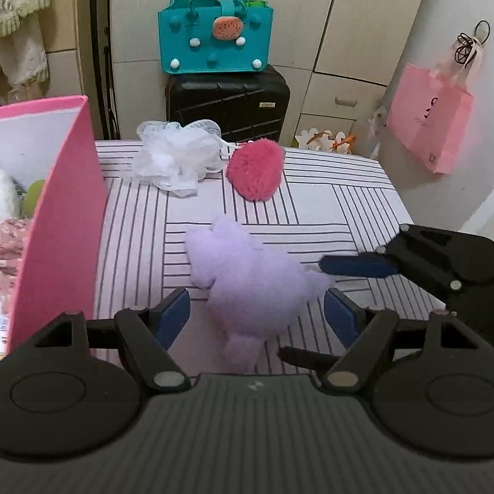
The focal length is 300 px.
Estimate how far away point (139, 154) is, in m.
0.26
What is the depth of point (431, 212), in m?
0.84
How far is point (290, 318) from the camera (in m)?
0.20
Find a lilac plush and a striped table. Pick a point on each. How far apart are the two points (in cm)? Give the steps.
Lilac plush: at (251, 281), depth ≈ 20.2 cm
Striped table: at (330, 202), depth ≈ 31.9 cm
Difference across the image ≈ 10.7 cm
Depth difference = 31.9 - 20.2 = 11.7 cm
Total distance = √(difference across the image² + depth difference²) = √(10.7² + 11.7²) = 15.9 cm
